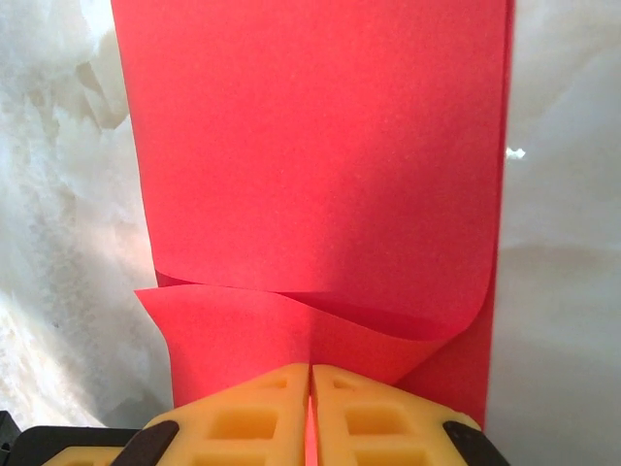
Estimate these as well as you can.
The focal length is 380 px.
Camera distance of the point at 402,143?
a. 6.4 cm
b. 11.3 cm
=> a.
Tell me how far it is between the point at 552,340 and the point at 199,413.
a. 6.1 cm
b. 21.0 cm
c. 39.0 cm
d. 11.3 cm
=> a.
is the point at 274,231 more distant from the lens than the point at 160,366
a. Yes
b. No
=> b.
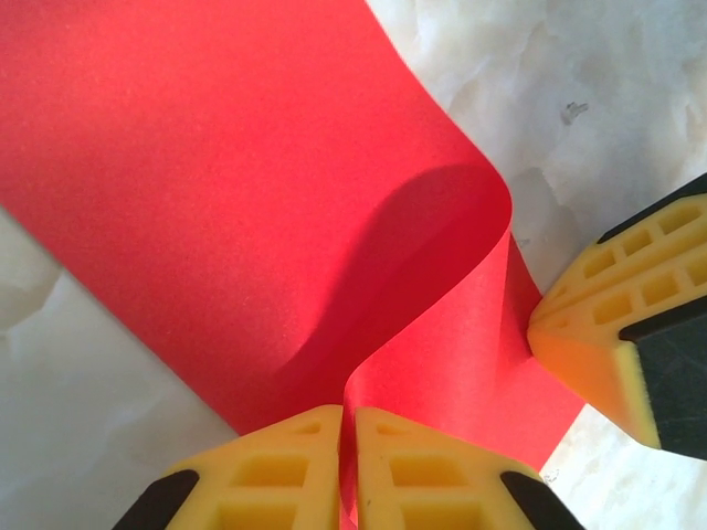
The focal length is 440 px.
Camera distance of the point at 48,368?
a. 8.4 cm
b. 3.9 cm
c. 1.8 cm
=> a.
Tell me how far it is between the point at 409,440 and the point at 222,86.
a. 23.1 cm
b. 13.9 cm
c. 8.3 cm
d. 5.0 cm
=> c.
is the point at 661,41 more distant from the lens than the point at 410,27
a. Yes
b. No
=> a.
